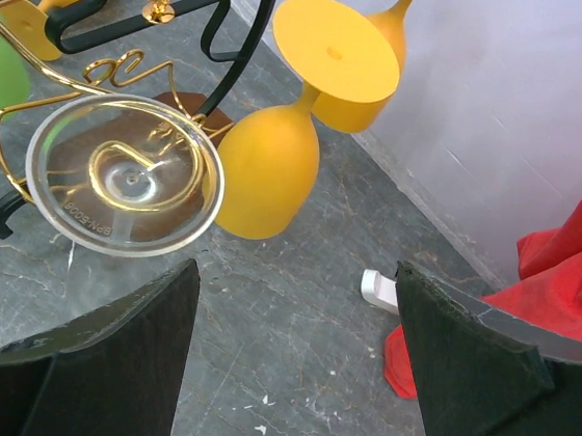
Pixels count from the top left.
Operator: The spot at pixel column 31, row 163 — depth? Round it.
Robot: 14 cm
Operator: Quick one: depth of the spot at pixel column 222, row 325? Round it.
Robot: 39 cm
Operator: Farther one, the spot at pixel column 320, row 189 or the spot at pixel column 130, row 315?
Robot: The spot at pixel column 320, row 189
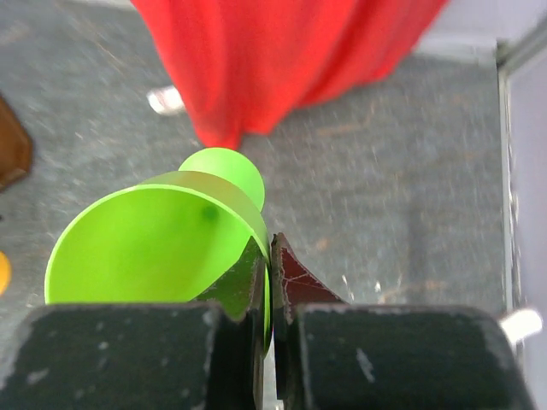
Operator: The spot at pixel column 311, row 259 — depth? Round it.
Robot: 46 cm
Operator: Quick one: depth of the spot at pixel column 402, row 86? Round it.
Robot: 53 cm
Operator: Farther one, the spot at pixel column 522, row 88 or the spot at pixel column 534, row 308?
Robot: The spot at pixel column 522, row 88
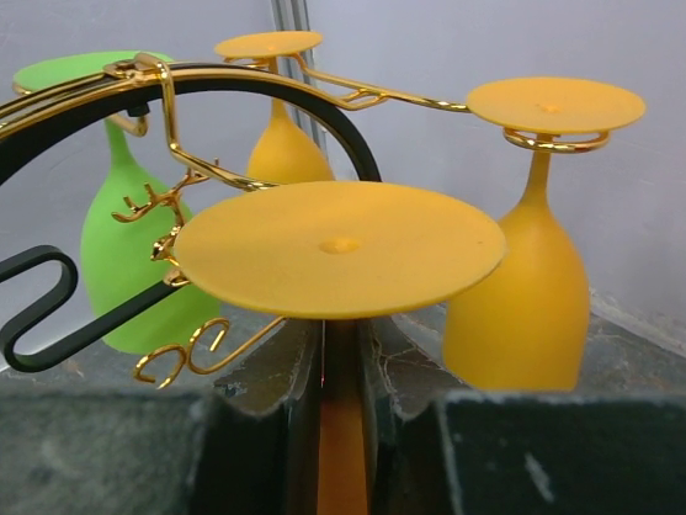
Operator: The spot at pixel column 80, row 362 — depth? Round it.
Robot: 47 cm
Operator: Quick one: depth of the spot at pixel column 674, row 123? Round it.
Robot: 32 cm
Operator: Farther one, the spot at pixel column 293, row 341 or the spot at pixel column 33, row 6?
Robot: The spot at pixel column 33, row 6
